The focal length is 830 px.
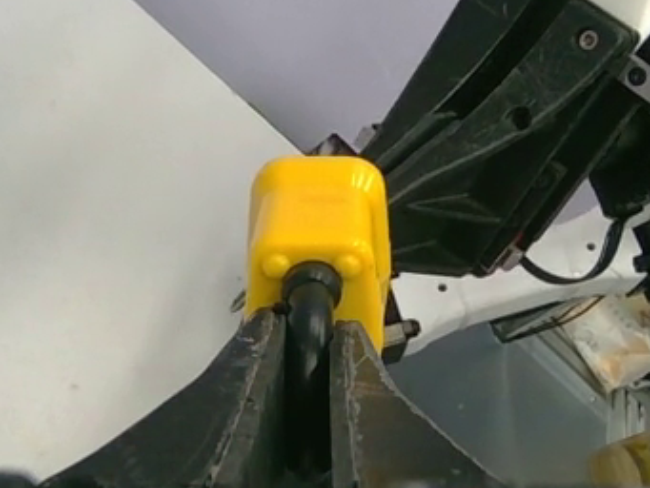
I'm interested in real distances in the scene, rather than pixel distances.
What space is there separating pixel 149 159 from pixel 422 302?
0.921 ft

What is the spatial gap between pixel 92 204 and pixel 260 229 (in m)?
0.540

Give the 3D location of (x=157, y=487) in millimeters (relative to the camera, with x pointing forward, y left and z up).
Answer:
(74, 15, -22)

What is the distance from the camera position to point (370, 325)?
0.504 ft

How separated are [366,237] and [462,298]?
1.520 feet

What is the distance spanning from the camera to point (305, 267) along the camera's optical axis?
0.482 ft

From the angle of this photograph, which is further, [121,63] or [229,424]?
[121,63]

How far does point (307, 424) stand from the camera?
13.0 centimetres

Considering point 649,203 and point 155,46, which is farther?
point 155,46

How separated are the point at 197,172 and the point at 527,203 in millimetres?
509

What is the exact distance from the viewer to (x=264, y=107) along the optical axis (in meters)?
0.906

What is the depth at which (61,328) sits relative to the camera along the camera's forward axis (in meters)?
0.594

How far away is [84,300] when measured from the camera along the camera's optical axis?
2.027 ft

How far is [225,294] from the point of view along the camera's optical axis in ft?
2.341

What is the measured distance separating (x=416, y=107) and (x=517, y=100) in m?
0.032

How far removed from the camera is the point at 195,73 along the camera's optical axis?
2.676 ft

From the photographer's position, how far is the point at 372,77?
854 millimetres

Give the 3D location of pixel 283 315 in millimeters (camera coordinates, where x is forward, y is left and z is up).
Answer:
(141, 7, -12)

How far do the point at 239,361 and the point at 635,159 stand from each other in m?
0.317

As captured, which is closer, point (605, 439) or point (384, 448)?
point (384, 448)

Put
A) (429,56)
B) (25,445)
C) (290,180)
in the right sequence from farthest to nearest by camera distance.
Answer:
(25,445)
(429,56)
(290,180)

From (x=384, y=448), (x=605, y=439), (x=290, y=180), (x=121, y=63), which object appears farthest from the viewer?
(x=605, y=439)

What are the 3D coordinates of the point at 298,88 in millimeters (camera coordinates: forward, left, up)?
(882, 28, 166)
